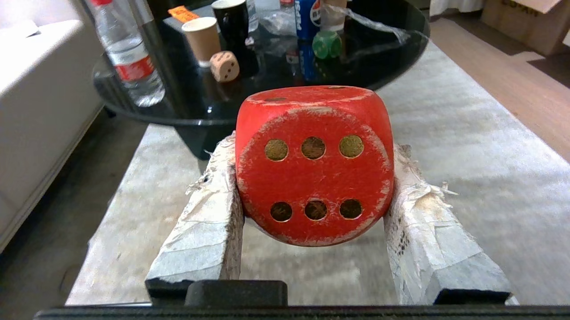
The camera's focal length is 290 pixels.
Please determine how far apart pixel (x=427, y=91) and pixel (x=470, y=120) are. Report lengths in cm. about 24.7 cm
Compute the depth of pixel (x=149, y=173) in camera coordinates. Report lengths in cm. about 110.9 cm
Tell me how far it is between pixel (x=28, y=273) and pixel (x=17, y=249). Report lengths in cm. about 12.6 cm
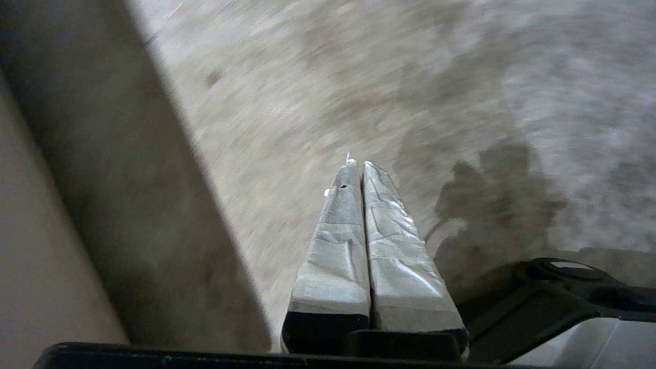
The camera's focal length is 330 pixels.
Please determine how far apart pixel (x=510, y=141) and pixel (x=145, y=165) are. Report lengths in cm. about 58.9 cm
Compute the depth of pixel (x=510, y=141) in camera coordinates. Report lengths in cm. about 52.2 cm
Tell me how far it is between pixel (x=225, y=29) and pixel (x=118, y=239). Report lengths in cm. about 39.1 cm
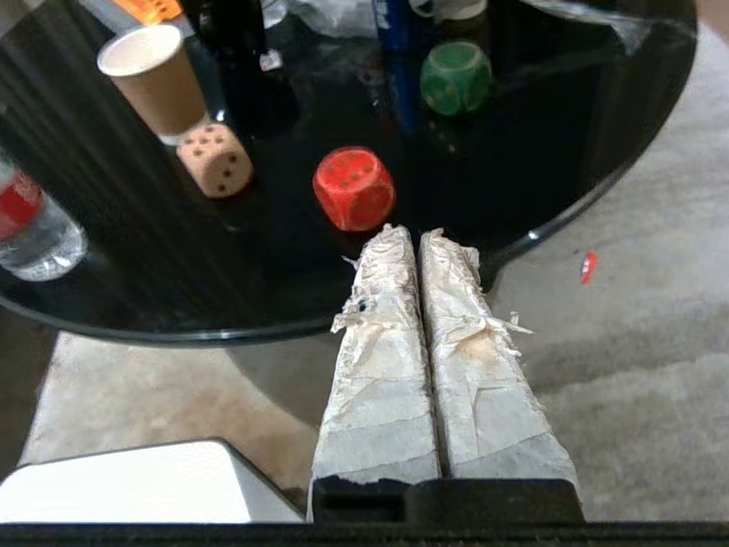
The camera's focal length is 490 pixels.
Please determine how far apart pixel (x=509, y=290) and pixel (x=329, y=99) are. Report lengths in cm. about 48.6 cm
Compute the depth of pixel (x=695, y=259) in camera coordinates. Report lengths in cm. about 81.9 cm
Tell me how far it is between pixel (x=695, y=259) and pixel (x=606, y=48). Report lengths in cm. about 49.9 cm
